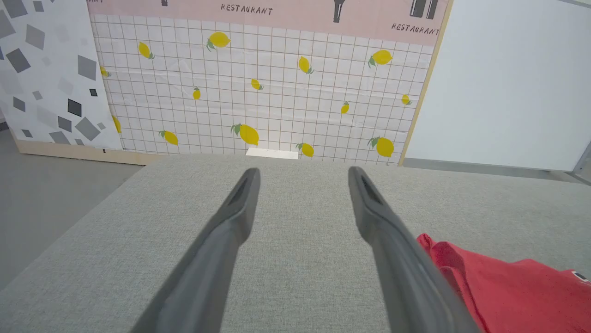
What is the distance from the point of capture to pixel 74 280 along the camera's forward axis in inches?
8.44

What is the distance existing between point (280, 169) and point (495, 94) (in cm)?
122.2

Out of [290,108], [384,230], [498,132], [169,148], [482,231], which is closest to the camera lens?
[384,230]

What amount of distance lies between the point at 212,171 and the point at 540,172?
5.911ft

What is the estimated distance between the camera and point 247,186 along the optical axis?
0.098 metres

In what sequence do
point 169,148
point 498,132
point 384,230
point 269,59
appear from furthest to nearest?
point 498,132 → point 169,148 → point 269,59 → point 384,230

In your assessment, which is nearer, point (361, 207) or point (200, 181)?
point (361, 207)

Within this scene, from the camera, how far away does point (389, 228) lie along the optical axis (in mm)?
73

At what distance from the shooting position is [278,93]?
2.939ft

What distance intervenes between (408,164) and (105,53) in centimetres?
147.9

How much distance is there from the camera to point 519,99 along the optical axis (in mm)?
1059

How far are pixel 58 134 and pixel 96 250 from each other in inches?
46.54

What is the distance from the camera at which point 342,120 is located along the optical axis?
94.3 cm

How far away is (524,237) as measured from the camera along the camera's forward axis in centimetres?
29.7

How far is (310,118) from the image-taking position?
0.940 m

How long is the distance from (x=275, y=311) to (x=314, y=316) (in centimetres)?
3.5

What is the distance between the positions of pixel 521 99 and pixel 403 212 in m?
1.262

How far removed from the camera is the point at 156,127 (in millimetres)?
974

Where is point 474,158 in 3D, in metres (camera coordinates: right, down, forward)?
(0.992, 0.003, 1.216)

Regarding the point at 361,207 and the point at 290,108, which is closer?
the point at 361,207

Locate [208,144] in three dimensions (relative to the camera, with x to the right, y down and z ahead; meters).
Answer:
(-0.389, -0.060, 1.007)

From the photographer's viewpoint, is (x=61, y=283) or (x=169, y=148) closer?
(x=61, y=283)

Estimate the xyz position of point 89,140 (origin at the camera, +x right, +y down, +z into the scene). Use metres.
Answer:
(-0.957, -0.083, 1.015)
